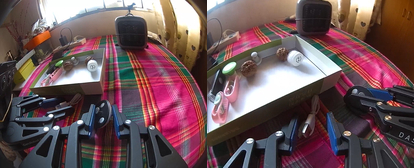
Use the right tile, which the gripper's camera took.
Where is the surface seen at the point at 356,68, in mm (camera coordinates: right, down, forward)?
(104, -36, 208)

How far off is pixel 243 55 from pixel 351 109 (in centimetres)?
22.6

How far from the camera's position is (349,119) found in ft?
0.419

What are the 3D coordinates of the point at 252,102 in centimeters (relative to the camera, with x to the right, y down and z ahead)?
(-8.9, 2.7, 13.1)

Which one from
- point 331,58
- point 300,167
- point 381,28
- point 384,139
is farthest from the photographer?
point 381,28

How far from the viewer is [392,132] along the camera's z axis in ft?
0.185

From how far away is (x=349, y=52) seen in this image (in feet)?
0.844

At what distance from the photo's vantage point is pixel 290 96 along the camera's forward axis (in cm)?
11.0

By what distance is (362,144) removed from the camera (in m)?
0.062

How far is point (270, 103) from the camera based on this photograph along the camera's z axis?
9.6 cm

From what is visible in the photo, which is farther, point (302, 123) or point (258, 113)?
point (302, 123)

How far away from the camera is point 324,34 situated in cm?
31.7

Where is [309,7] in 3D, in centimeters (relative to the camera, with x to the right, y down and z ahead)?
(-0.5, -22.7, 23.0)

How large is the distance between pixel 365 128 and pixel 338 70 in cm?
9.5

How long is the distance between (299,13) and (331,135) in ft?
1.009

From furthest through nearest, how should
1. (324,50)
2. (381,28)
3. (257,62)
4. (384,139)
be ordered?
(381,28)
(324,50)
(257,62)
(384,139)

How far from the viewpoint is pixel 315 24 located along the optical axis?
27.5 cm

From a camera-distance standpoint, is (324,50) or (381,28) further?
(381,28)

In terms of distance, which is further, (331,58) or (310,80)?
(331,58)

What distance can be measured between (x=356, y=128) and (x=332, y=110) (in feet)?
0.147

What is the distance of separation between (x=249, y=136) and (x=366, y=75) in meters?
0.247

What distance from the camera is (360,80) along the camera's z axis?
18.4 centimetres

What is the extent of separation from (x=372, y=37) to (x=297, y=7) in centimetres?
89.1
